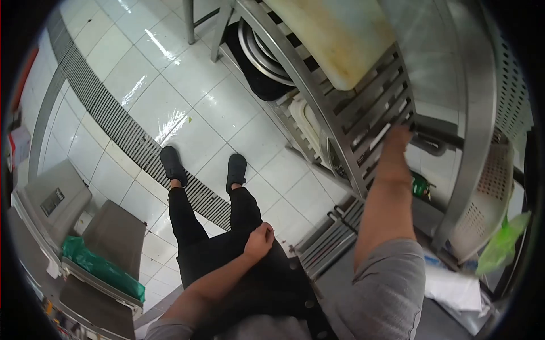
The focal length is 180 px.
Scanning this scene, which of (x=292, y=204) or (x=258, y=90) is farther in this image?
(x=292, y=204)

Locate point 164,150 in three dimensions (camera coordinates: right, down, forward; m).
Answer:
(-0.650, -0.123, 0.904)

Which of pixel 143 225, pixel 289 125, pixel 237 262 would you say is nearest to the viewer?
pixel 237 262

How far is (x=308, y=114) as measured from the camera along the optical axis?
59.2 centimetres

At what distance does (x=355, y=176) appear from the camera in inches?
21.23

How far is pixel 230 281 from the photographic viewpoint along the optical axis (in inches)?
14.90

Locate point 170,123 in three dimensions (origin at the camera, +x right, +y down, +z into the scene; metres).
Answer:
(-0.599, -0.273, 0.866)

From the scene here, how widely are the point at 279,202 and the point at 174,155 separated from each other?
83.7 cm

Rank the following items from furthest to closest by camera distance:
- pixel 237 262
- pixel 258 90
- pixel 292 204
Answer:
pixel 292 204 > pixel 258 90 > pixel 237 262

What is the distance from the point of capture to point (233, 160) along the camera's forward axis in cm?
109.4

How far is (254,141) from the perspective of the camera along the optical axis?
1.112 metres

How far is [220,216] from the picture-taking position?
1.244 metres

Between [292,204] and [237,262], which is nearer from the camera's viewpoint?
[237,262]

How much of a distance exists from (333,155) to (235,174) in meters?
0.677

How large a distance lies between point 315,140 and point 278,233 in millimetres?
1107

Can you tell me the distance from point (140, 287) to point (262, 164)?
109.5 centimetres

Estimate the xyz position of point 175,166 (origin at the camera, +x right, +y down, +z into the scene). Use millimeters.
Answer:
(-595, -28, 953)

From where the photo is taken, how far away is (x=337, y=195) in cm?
166.1

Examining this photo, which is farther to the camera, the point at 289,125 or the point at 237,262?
the point at 289,125

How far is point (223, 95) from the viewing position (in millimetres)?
932

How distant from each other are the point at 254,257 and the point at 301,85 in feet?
1.631

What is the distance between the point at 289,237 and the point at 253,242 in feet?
3.942

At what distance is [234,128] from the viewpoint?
1.037 m
